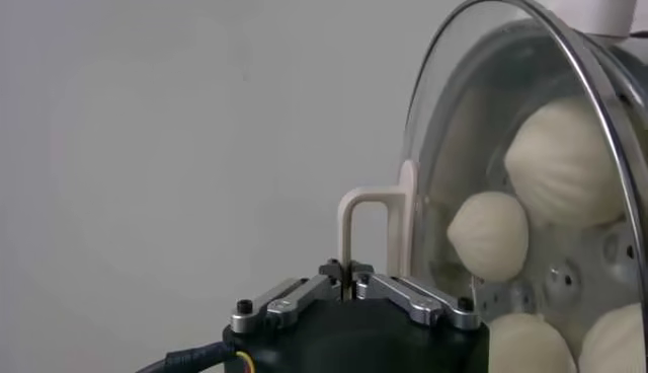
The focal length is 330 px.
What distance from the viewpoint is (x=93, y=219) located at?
551 millimetres

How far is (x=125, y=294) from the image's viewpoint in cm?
57.7

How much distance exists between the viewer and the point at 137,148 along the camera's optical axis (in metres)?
0.530

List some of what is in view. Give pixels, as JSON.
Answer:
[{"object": "round glass lid", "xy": [446, 132]}]

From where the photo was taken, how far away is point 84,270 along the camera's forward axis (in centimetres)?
56.7

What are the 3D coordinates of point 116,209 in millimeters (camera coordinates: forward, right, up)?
(549, -350, -33)

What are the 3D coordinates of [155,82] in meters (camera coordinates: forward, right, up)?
(0.512, -0.266, 0.165)

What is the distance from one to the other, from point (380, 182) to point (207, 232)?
0.301 metres

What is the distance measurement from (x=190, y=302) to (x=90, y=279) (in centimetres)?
17.6

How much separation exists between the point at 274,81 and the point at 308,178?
0.160 meters

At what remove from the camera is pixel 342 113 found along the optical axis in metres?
0.525

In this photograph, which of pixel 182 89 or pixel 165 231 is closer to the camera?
pixel 182 89

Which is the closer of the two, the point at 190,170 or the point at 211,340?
the point at 190,170

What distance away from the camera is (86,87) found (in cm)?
51.0

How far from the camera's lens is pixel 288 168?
539 mm

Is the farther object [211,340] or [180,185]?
[211,340]

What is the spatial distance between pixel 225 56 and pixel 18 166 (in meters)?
0.382

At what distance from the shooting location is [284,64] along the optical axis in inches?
20.07
